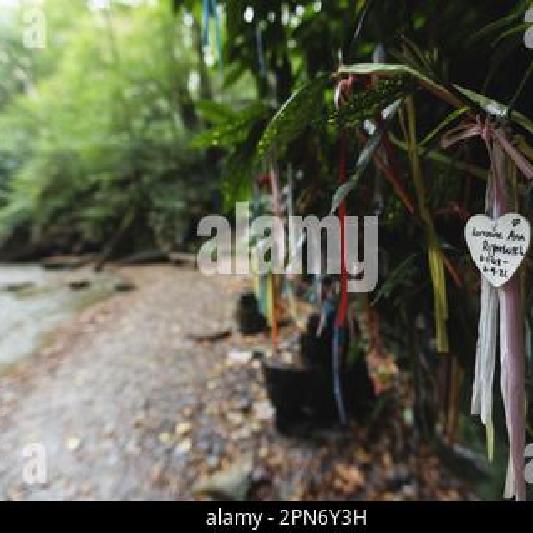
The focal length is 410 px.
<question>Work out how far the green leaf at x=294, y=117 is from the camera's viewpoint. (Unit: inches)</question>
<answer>15.4in</answer>
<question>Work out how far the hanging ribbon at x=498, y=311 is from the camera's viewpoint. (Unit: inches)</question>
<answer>14.7in</answer>
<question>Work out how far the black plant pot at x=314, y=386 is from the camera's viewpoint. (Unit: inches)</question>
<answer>42.9in</answer>
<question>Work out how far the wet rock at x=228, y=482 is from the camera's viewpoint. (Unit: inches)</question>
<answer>39.0in</answer>
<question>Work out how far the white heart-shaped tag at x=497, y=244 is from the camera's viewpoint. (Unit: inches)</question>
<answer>13.9in</answer>
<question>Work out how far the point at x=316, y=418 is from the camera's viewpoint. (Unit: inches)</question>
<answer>44.4in</answer>
